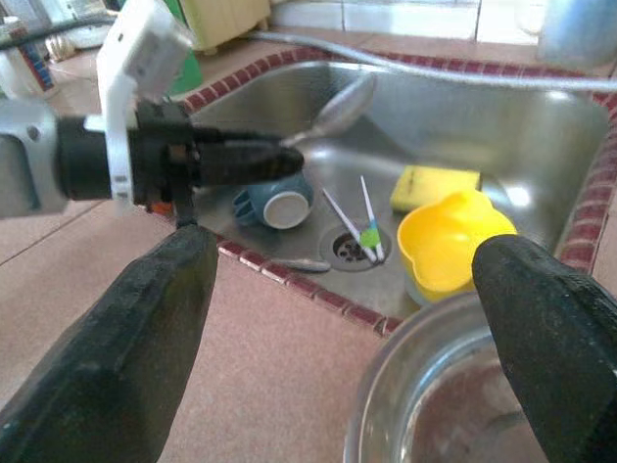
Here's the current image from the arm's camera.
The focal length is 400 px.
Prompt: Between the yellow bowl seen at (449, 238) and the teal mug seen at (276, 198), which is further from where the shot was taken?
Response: The teal mug.

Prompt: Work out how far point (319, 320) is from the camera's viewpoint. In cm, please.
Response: Around 20.1 cm.

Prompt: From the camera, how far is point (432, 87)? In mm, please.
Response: Around 429 mm.

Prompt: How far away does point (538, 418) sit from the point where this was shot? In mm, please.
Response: Around 74 mm.

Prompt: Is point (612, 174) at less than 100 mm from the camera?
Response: No.

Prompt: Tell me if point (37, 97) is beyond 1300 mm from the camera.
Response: No.

